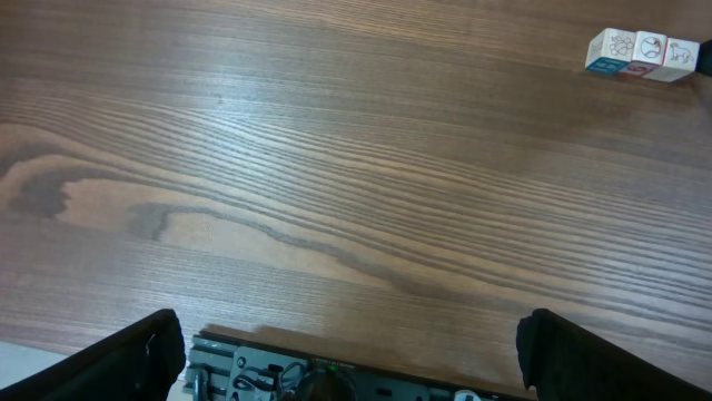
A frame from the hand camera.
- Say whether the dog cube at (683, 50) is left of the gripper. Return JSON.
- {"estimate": false}
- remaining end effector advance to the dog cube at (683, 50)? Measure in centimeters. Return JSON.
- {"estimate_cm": 31.1}
